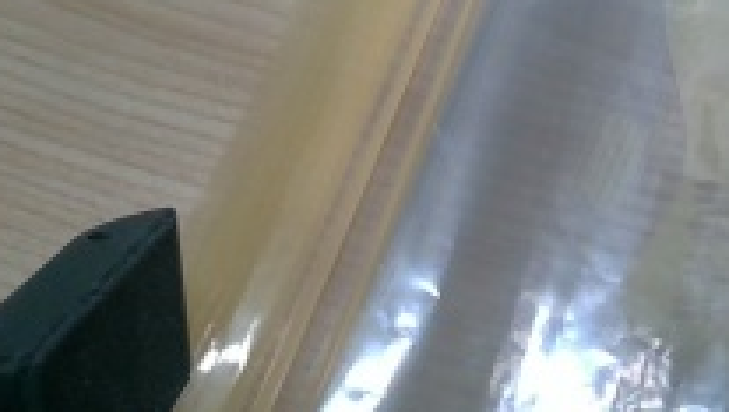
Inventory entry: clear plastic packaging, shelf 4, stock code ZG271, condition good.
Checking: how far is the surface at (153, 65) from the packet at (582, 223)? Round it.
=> 3 in
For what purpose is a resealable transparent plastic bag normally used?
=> Storing and protecting items
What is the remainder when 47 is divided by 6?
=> The remainder is 5.
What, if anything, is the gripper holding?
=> Nothing that can be seen
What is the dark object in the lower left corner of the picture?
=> A black gripper finger
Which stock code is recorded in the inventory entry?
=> The recorded stock code is ZG271.
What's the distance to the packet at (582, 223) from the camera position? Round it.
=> 5 in
